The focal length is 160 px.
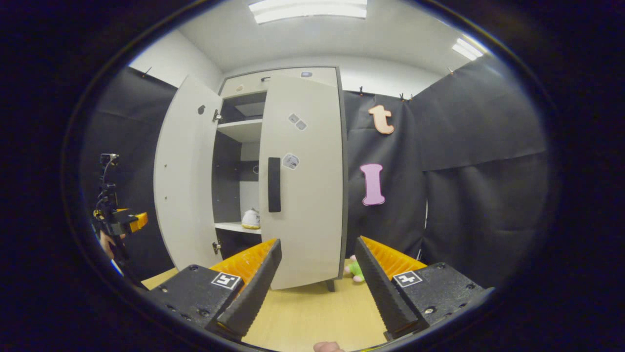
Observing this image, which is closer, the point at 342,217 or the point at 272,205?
the point at 272,205

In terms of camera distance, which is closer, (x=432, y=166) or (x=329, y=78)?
(x=329, y=78)

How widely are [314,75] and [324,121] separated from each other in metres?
0.296

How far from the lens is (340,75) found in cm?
51.4

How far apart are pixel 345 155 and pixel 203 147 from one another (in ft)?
1.637

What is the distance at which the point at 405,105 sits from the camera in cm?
104.8

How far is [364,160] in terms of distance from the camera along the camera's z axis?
1.034 metres

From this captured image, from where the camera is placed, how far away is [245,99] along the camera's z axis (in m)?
0.561

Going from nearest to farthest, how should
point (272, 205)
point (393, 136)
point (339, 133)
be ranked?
point (272, 205), point (339, 133), point (393, 136)

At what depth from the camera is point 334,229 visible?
463 millimetres

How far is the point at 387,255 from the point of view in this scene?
0.331ft

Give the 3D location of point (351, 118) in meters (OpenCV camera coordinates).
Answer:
(0.287, -0.529, 1.075)

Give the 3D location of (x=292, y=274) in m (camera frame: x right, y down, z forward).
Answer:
(-0.067, 0.338, 0.409)

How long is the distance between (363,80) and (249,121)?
48.38 inches

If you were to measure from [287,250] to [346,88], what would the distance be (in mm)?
1374

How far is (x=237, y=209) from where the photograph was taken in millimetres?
725

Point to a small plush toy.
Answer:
(356, 269)

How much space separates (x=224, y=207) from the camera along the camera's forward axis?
0.600 meters
